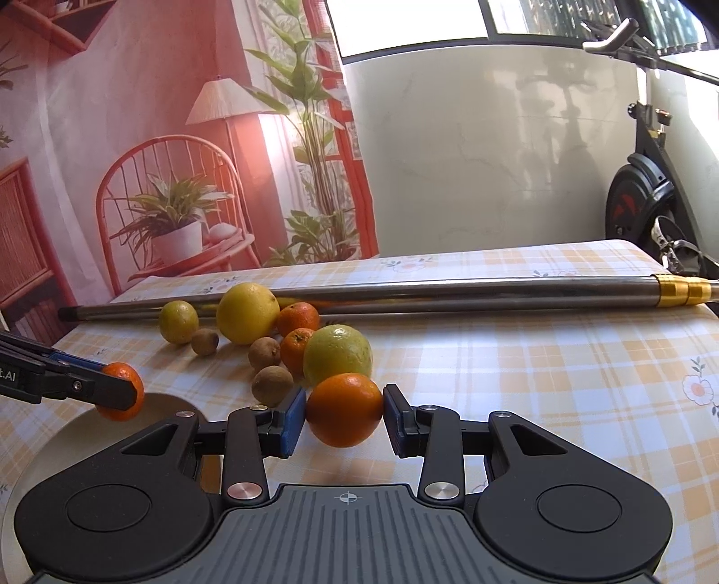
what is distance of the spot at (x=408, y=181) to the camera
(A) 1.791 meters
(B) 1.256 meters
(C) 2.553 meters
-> B
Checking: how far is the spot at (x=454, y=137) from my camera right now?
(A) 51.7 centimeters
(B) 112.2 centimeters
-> B
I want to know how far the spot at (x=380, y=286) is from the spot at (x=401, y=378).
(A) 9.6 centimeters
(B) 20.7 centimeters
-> A
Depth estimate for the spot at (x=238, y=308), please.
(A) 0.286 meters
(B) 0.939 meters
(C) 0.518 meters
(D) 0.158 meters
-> A
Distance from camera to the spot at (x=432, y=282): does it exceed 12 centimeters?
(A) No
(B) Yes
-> B
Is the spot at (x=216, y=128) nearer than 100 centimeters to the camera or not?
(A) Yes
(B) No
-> A
